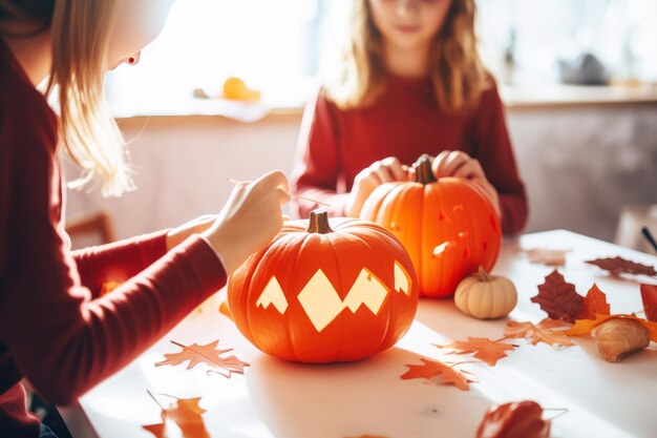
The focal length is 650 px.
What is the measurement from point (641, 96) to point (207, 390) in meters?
2.84

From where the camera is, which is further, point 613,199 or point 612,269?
point 613,199

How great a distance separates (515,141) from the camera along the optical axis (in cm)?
278

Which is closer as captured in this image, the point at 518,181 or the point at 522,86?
the point at 518,181

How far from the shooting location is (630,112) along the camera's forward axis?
2961 mm

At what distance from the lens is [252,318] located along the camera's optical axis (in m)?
0.80

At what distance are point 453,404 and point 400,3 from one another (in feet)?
3.42

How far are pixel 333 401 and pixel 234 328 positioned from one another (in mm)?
264

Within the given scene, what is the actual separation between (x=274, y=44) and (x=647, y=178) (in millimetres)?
1846

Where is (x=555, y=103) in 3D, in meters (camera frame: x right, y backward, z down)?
(0.97, -2.75, -0.49)

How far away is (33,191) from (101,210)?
1089 mm

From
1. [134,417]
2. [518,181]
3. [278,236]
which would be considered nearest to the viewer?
[134,417]

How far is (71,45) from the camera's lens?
0.64 meters

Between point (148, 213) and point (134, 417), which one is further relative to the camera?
point (148, 213)

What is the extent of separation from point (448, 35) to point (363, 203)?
72 cm

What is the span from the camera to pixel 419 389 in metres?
0.73

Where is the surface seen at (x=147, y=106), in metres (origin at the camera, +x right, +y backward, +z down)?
(-0.62, -2.21, -0.38)

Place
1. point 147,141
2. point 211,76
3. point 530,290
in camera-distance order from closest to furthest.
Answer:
point 530,290 → point 147,141 → point 211,76

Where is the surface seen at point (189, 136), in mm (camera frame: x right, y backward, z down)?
(-463, -2154, -276)

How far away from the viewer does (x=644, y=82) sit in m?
3.24

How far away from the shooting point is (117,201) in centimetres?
210

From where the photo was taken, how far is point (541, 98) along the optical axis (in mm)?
2818

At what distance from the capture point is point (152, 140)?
2100 mm
